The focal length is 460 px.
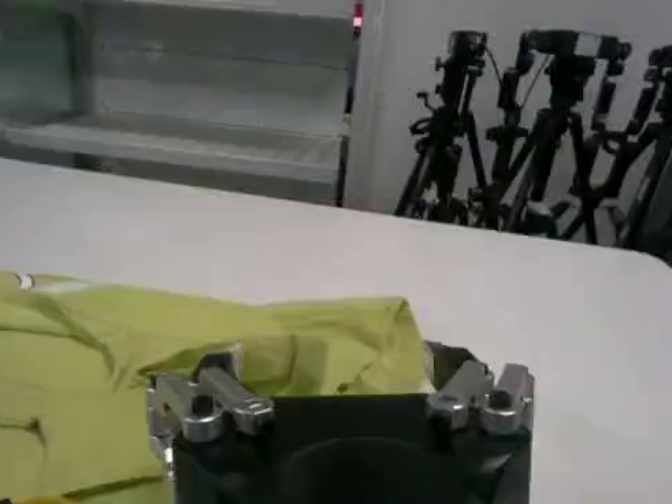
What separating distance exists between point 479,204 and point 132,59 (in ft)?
3.823

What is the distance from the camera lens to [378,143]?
1.543 metres

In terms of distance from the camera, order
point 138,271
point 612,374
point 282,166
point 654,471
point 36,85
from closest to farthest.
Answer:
1. point 654,471
2. point 612,374
3. point 138,271
4. point 282,166
5. point 36,85

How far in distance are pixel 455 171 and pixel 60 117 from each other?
1.212 meters

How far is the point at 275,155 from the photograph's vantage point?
1.157 meters

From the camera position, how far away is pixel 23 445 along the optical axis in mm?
230

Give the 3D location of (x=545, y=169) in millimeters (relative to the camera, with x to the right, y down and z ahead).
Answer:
(549, -216, 1201)

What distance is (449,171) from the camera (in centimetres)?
107.7

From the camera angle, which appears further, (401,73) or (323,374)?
(401,73)

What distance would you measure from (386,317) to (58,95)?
1.478 metres

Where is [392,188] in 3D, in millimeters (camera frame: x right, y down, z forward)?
(195, -221, 1594)

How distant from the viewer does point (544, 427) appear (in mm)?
280

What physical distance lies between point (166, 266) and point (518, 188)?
3.436 ft

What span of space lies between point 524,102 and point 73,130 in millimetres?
1258

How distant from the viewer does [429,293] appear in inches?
16.96

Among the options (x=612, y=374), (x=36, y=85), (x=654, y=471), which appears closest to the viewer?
(x=654, y=471)

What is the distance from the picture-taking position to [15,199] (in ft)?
1.820

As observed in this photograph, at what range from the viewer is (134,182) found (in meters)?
0.652

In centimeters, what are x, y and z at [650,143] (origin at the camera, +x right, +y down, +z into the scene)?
(80.7, -27.8, 117.5)

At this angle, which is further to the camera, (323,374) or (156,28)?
(156,28)

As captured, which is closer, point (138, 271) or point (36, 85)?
point (138, 271)

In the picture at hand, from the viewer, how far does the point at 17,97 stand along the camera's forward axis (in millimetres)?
1238

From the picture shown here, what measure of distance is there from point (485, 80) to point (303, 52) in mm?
580
